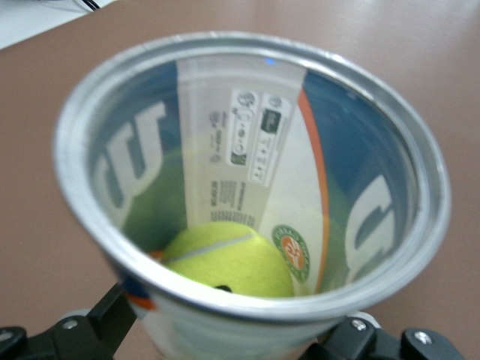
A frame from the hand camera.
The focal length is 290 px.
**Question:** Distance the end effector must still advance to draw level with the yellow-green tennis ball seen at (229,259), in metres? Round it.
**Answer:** The yellow-green tennis ball seen at (229,259) is 0.02 m ahead.

